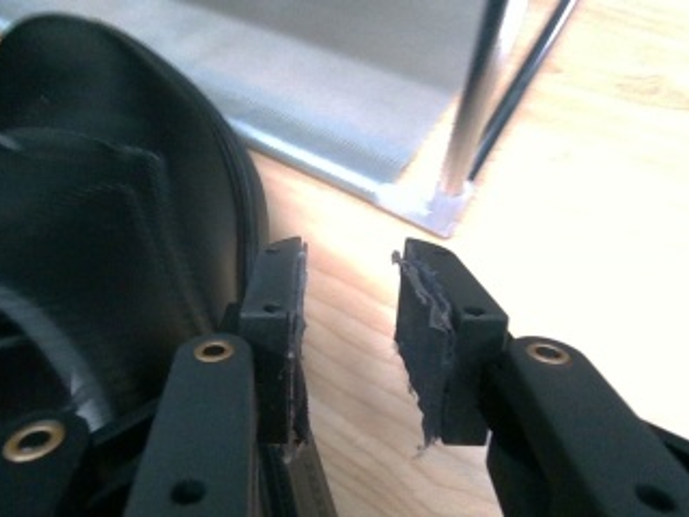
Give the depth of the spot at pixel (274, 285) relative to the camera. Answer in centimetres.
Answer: About 8.7 cm.
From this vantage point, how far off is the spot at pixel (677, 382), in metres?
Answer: Depth: 0.180 m.
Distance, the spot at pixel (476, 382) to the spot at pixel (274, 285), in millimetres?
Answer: Roughly 39 mm.
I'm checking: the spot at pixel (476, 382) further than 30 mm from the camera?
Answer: Yes.
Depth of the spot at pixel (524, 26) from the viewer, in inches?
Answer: I'd say 11.1 in.
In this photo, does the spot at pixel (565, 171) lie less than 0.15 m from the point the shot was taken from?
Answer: No.
